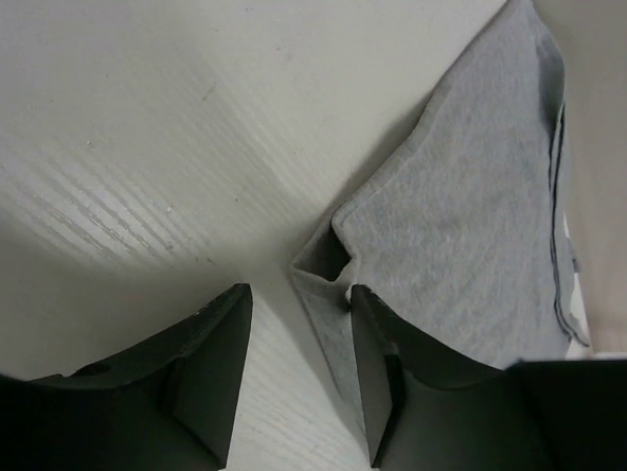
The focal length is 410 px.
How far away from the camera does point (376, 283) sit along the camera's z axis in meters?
0.215

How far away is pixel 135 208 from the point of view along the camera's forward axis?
0.124m

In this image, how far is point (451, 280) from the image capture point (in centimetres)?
27.8

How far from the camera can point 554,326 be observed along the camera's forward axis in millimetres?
485

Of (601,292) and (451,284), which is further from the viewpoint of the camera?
(601,292)

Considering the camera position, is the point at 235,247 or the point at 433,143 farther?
the point at 433,143

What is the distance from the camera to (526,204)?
1.224 ft

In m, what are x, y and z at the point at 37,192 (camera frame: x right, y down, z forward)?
(-0.072, -0.011, 0.106)

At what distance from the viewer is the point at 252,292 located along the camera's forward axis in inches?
6.25

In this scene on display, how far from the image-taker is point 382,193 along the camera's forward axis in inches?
8.26

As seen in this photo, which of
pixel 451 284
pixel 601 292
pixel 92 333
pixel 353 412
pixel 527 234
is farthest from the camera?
pixel 601 292

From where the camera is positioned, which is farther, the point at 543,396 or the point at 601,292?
the point at 601,292

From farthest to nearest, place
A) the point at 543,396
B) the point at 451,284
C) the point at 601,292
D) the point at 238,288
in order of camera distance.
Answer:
1. the point at 601,292
2. the point at 451,284
3. the point at 238,288
4. the point at 543,396

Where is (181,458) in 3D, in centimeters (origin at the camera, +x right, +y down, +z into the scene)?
(-2.5, 4.2, 7.6)

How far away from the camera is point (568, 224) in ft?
1.666

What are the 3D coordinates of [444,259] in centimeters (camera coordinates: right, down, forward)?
(8.5, 1.6, 26.7)

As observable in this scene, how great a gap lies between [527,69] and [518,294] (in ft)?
0.641

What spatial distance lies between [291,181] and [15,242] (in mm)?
97

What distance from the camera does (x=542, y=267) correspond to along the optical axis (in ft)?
1.403

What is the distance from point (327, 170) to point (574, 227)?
45.2cm

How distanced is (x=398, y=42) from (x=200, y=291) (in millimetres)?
161

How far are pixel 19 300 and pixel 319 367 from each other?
12.4cm

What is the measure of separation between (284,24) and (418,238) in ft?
0.449
